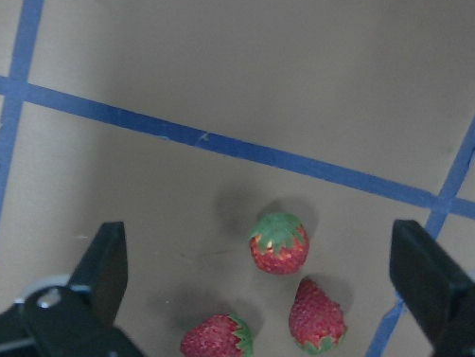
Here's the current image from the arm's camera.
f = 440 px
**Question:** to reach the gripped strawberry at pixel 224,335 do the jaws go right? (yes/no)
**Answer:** no

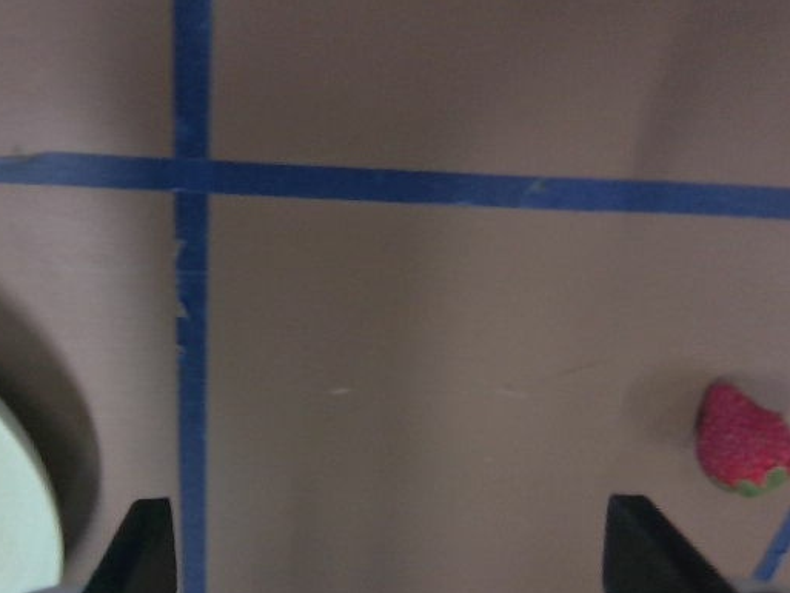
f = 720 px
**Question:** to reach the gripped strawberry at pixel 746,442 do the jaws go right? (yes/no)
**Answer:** yes

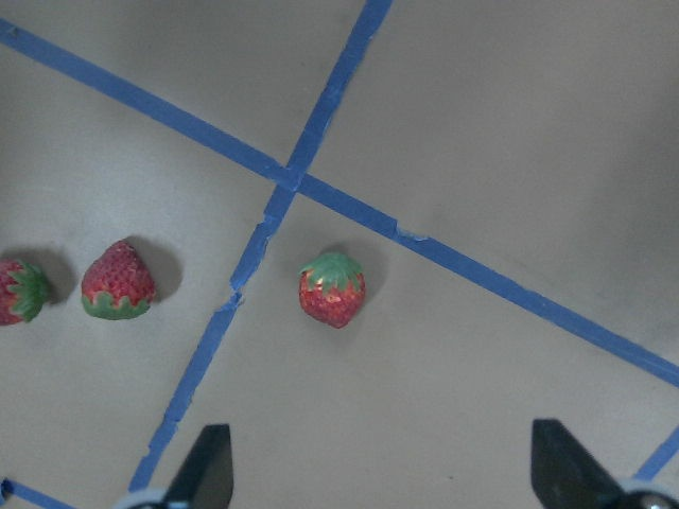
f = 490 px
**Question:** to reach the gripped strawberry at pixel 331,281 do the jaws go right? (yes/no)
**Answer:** no

